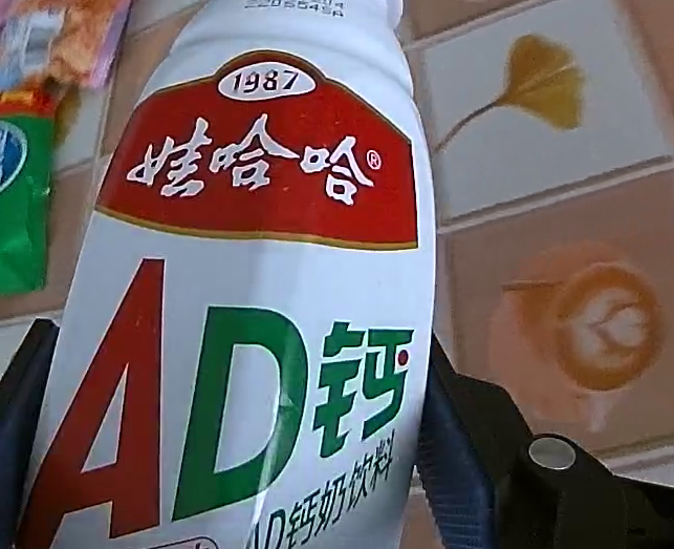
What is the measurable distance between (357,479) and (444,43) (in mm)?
230

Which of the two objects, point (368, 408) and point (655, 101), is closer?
point (368, 408)

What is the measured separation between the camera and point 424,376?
0.332ft

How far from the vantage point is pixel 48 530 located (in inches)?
3.16

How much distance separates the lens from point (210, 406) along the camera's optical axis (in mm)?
80

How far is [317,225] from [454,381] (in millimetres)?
36

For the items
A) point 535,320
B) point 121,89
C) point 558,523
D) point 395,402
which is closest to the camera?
point 558,523

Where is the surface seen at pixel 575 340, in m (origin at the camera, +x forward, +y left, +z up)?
(0.207, -0.081, -0.024)

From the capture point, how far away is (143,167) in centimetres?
9.1

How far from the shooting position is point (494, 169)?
0.796ft

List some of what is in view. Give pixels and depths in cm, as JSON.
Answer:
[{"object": "drink bottle", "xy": [248, 321], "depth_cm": 8.3}]

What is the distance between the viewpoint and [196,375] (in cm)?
8.1

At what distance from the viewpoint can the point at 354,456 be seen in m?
0.09

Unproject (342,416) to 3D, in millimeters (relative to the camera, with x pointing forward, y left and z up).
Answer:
(87, -1, -19)

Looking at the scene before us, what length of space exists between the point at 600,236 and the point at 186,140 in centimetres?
16.9

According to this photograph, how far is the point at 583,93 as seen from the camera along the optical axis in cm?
23.4

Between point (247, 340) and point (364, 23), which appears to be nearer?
point (247, 340)

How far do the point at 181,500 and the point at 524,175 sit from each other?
19.3cm
